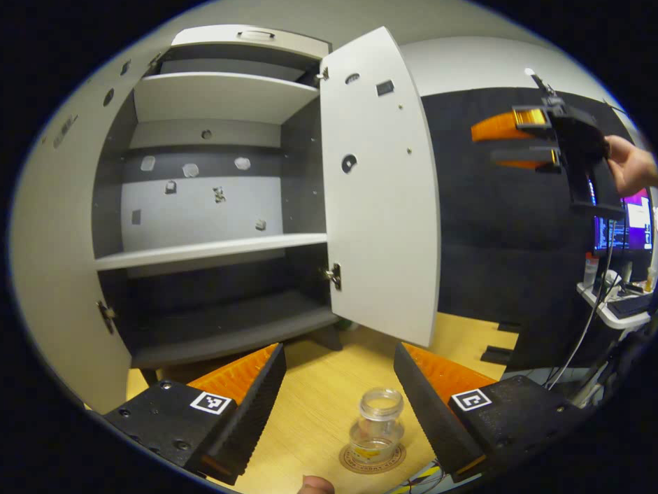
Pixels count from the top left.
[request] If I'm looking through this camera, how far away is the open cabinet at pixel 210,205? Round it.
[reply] 57 cm
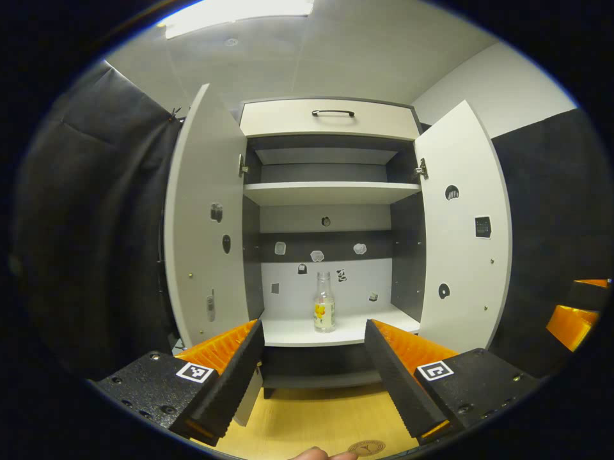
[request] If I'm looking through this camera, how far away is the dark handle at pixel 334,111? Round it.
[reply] 48 cm
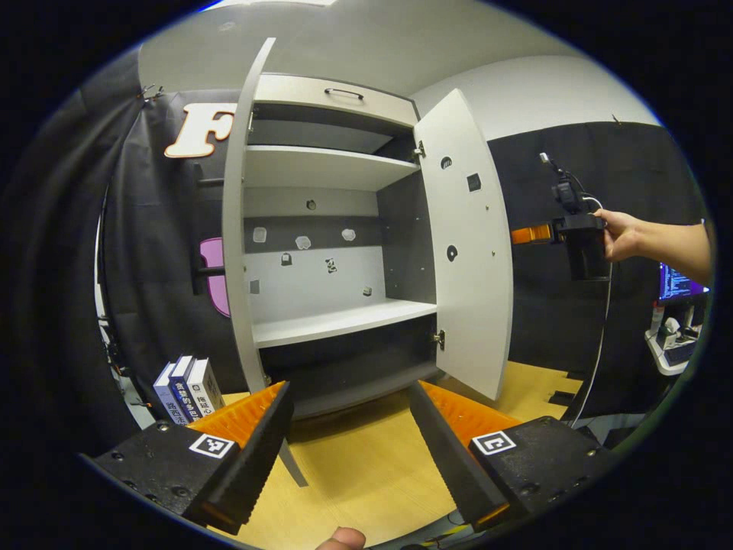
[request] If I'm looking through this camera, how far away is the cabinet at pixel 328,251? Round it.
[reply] 78 cm
